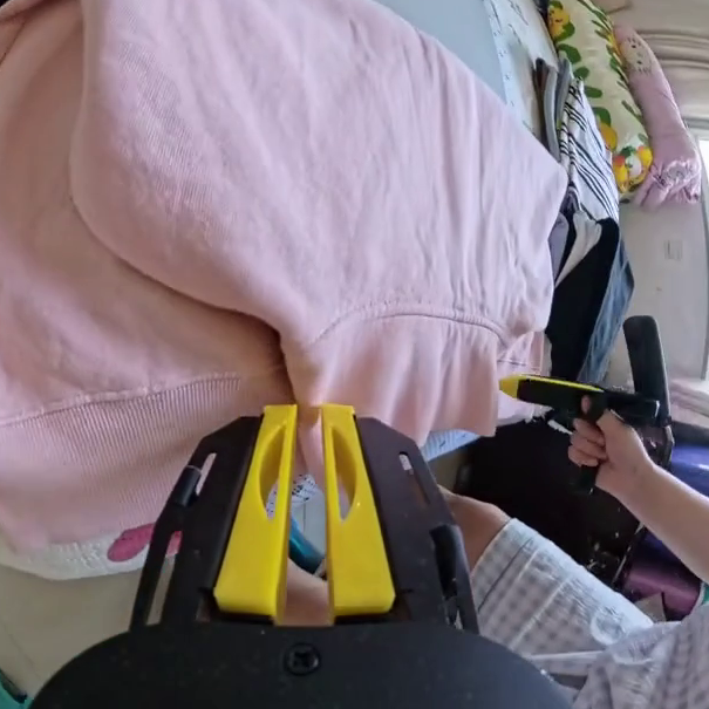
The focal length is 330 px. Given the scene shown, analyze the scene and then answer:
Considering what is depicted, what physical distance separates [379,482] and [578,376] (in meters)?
0.51

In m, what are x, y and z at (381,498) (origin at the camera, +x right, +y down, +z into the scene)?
(0.008, 0.037, 0.081)

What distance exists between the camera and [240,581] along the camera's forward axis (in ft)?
0.18

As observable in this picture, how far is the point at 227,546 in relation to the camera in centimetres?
6.3

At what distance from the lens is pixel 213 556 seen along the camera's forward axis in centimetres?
5.9

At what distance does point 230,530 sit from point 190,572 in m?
0.01

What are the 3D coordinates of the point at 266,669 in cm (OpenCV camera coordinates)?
(-1.3, 5.0, 3.6)

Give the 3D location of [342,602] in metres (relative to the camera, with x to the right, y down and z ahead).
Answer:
(-0.001, 0.050, 0.055)

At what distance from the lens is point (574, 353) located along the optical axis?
45.5cm

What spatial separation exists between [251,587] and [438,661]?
0.133 ft

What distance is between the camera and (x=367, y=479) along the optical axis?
0.09 metres

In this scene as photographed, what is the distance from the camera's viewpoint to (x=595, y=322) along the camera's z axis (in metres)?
0.45

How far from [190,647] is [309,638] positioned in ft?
0.07

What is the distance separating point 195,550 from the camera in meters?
0.06

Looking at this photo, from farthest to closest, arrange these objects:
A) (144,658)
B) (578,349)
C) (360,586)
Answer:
(578,349) → (360,586) → (144,658)

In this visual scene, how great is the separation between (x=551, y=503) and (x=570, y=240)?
94.9cm

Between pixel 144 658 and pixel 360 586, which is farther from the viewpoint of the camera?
pixel 360 586

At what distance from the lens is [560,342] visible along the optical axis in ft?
1.51

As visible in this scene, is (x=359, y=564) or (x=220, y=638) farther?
(x=359, y=564)

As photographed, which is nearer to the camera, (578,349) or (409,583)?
(409,583)

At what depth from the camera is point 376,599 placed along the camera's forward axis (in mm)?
56

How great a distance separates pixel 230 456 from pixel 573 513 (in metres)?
1.28

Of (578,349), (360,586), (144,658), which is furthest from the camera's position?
(578,349)
